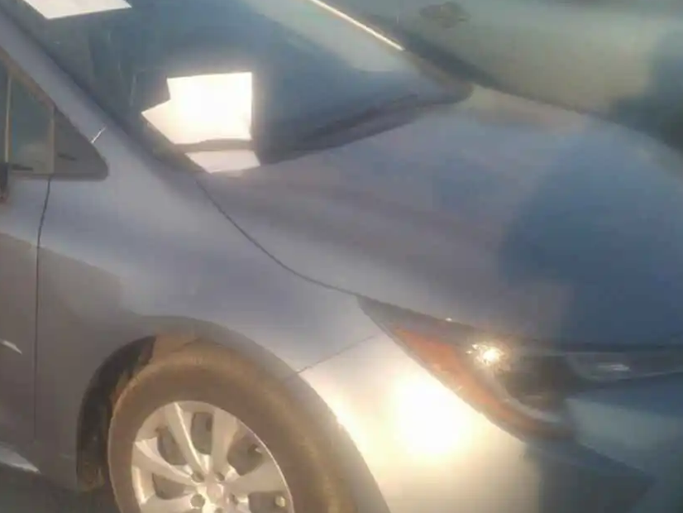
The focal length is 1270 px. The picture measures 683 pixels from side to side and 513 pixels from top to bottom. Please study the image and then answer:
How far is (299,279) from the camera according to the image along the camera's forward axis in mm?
2908

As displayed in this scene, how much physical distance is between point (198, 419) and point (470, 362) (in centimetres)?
70

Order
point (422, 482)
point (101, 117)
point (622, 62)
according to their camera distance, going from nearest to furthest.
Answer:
point (422, 482), point (101, 117), point (622, 62)

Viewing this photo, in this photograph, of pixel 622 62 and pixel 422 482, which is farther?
pixel 622 62

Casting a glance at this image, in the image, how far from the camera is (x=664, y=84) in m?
5.80

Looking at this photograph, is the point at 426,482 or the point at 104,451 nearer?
the point at 426,482

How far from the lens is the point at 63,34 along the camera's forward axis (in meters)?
3.47

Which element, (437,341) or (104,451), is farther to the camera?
(104,451)

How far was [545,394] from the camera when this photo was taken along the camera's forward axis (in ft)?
9.19

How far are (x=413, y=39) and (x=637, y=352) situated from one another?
3.49m

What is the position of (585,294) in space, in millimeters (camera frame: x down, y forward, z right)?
(89, 2952, 542)

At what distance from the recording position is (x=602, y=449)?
2776mm

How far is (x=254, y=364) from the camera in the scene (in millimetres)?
2913

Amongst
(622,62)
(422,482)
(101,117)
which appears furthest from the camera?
(622,62)

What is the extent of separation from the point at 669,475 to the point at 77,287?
1446mm

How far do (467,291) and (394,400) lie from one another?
0.31 meters

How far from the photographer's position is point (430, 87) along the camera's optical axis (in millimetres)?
4160

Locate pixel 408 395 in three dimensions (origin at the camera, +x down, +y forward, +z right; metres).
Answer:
(0.30, 2.76, 0.14)

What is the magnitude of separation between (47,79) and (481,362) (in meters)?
1.38

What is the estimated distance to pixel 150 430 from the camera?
312cm

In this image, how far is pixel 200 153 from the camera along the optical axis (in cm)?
330

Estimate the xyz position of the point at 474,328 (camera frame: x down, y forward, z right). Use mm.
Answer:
(159, 2810, 284)

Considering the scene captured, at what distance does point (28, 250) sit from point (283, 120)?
839mm
